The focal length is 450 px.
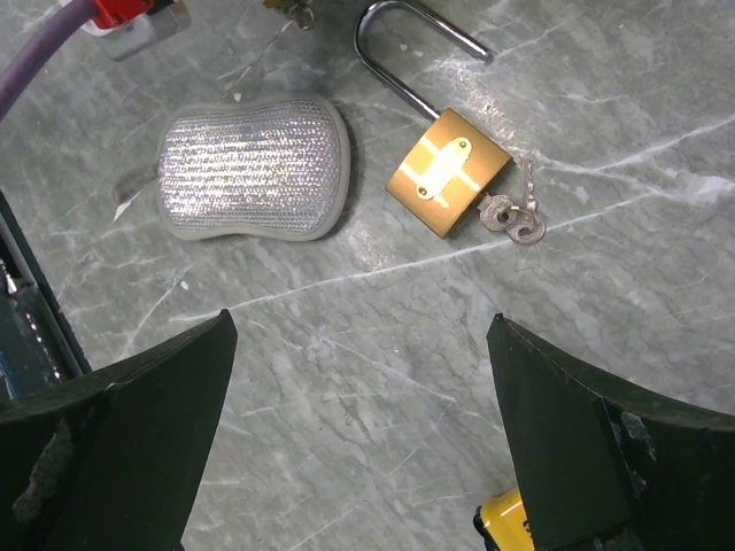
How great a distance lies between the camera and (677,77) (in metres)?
0.213

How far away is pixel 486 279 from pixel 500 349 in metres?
0.119

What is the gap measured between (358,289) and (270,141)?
0.355 feet

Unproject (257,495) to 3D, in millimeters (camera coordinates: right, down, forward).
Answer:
(-86, 161, 326)

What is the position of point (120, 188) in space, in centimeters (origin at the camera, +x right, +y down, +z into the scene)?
(-20.4, -6.7, 35.8)

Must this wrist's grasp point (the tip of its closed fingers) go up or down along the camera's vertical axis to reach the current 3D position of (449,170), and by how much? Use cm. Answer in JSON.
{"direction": "up", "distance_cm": 7.3}

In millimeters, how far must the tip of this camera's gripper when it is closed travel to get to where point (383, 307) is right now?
130

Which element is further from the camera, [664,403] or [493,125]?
[493,125]

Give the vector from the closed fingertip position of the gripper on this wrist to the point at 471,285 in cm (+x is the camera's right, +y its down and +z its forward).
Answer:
(6.0, -1.2, 10.8)

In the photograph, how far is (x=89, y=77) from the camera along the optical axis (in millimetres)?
365

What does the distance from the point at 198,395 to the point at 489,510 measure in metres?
0.187

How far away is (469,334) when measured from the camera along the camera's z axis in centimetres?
25.9

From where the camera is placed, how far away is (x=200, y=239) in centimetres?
33.1

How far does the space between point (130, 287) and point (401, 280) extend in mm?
231

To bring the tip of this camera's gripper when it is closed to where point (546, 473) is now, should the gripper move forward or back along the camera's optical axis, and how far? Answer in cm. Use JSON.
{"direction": "back", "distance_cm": 4.9}

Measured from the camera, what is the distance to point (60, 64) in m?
0.377

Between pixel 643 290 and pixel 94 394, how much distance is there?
0.234 metres

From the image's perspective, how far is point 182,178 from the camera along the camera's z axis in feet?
1.024

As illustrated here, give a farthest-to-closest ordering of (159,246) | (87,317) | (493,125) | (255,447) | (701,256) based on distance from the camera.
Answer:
(87,317) > (159,246) > (255,447) > (493,125) > (701,256)

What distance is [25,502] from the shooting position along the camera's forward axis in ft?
0.209

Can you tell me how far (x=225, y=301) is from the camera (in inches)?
12.80

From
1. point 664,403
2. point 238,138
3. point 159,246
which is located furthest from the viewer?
point 159,246

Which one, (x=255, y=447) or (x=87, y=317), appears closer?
(x=255, y=447)

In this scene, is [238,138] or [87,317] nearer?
[238,138]

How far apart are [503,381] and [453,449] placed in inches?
6.00

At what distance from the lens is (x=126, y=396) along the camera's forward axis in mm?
87

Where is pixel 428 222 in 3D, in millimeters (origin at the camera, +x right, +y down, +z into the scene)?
(29, -28, 250)
